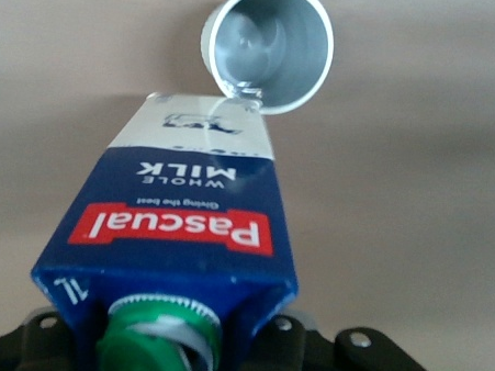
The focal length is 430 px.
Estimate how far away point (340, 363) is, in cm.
10.6
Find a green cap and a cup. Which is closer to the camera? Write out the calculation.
Green cap: pixel (143, 360), depth ≈ 10.4 cm
Cup: pixel (268, 40), depth ≈ 36.1 cm
Comparison: 10.4 < 36.1
Closer to the camera: green cap
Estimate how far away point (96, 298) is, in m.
0.110
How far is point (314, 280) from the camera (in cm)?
43.2
